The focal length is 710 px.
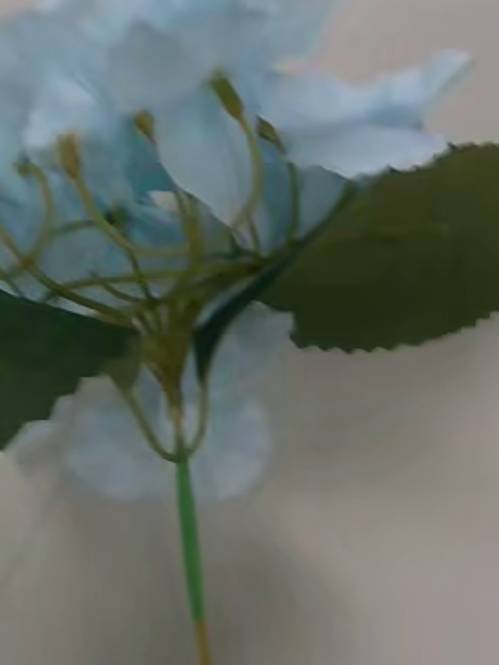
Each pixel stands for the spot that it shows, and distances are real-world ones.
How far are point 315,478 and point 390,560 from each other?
31mm

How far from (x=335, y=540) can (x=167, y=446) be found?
0.059m

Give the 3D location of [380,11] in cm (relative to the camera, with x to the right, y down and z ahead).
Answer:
(4.0, -9.8, 22.7)

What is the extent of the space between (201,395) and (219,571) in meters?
0.054

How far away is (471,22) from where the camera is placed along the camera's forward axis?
8.47 inches

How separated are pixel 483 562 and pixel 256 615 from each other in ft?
0.217

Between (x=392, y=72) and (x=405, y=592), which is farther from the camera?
(x=392, y=72)

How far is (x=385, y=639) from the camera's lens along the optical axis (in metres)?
0.186

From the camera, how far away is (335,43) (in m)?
0.231

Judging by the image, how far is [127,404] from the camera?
222 millimetres

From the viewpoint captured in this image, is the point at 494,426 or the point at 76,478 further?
the point at 76,478

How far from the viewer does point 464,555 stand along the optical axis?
18.4 centimetres

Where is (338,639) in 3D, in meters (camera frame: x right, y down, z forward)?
(0.025, 0.086, 0.191)

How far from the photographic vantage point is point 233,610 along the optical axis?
20.4 cm

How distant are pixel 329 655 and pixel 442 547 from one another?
44mm

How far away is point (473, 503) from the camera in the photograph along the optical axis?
0.186 m

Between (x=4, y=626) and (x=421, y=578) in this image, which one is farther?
(x=4, y=626)

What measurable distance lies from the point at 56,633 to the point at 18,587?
0.86 inches

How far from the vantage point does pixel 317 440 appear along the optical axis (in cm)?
20.5

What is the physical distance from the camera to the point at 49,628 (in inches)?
8.89

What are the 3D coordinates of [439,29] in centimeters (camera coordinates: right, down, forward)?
(5.6, -8.9, 21.9)
